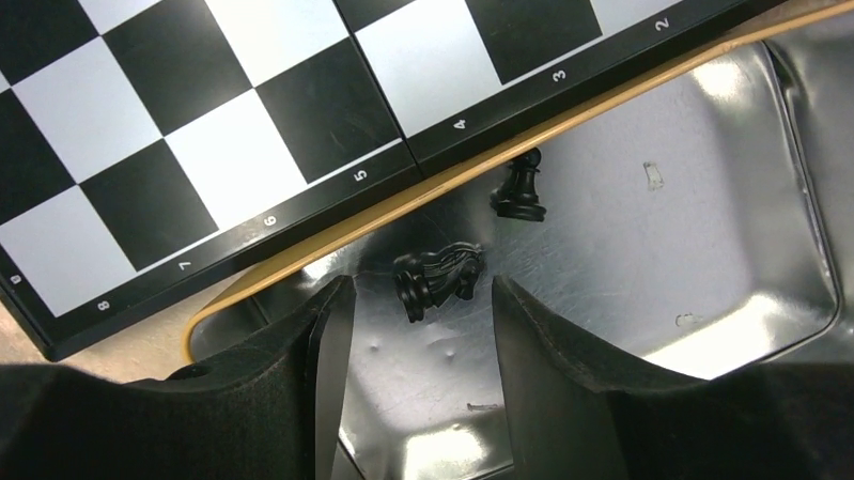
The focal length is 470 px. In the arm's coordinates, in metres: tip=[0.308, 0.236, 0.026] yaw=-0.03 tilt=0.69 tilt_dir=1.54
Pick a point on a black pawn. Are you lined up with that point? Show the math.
Black pawn: pixel (514, 197)
Where the gripper would land if lowered vertically: (422, 282)
Offset right in the picture: about 0.029 m
Offset up in the picture: about 0.027 m
Picture right, in the arm's axes = (cos(yaw), sin(yaw)) = (cos(-0.03), sin(-0.03)) = (1.000, -0.030)
Picture up, in the arm's axes = (-sin(yaw), cos(yaw)) = (0.030, 1.000)
Move = offset right * picture right + offset up * picture up = 0.029 * (1.000, -0.030) + 0.027 * (0.030, 1.000) = (0.030, 0.026) m
New position = tip + move = (0.308, 0.236) + (0.030, 0.026) = (0.338, 0.262) m
Distance to move = sqrt(0.030^2 + 0.026^2) = 0.040 m
Lined up (within 0.02 m)? 0.040 >= 0.02, so no
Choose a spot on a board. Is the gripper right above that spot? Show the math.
Board: pixel (206, 108)
Where the gripper would land if lowered vertically: (422, 282)
Offset right in the picture: about -0.063 m
Offset up in the picture: about 0.055 m
Picture right, in the arm's axes = (cos(yaw), sin(yaw)) = (cos(-0.03), sin(-0.03)) = (1.000, -0.030)
Picture up, in the arm's axes = (-sin(yaw), cos(yaw)) = (0.030, 1.000)
Move = offset right * picture right + offset up * picture up = -0.063 * (1.000, -0.030) + 0.055 * (0.030, 1.000) = (-0.061, 0.057) m
New position = tip + move = (0.308, 0.236) + (-0.061, 0.057) = (0.247, 0.293) m
Distance to move = sqrt((-0.061)^2 + 0.057^2) = 0.083 m
Lined up (within 0.02 m)? 0.083 >= 0.02, so no
